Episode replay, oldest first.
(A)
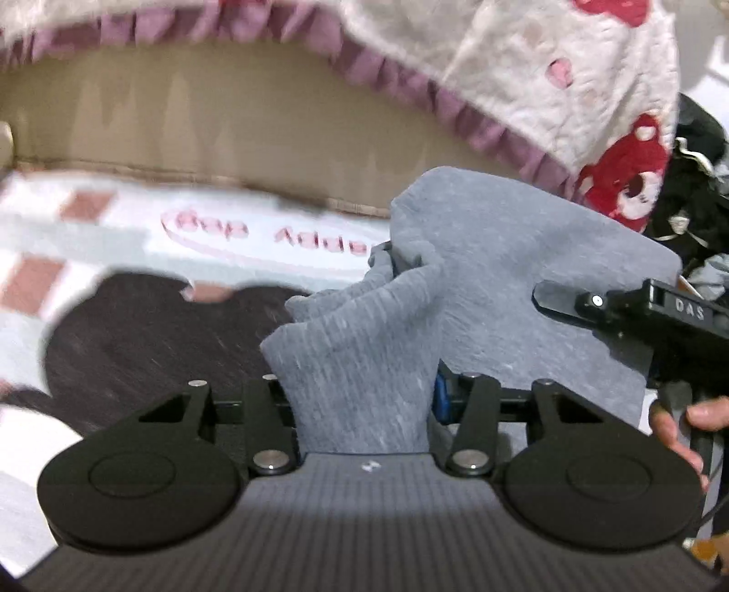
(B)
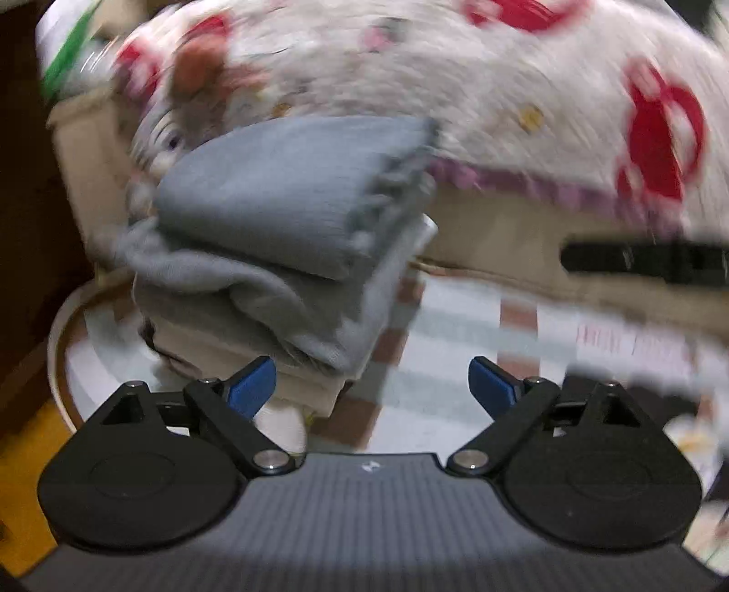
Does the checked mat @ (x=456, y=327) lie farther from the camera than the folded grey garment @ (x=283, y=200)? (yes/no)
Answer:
Yes
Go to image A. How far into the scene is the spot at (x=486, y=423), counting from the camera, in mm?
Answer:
74
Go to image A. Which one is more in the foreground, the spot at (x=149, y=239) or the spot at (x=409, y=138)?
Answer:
spot at (x=149, y=239)
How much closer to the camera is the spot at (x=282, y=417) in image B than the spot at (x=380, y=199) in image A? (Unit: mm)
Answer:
157
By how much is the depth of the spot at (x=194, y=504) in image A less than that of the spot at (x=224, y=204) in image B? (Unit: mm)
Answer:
217
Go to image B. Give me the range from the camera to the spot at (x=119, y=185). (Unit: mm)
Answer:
608
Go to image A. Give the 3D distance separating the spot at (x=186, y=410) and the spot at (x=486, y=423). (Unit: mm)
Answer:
75
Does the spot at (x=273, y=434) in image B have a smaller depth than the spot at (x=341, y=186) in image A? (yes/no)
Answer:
Yes
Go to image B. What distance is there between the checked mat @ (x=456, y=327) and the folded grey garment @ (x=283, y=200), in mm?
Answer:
373
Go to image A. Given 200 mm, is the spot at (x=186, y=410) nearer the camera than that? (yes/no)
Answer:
Yes
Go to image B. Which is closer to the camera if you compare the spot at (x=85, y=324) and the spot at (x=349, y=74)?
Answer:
spot at (x=85, y=324)
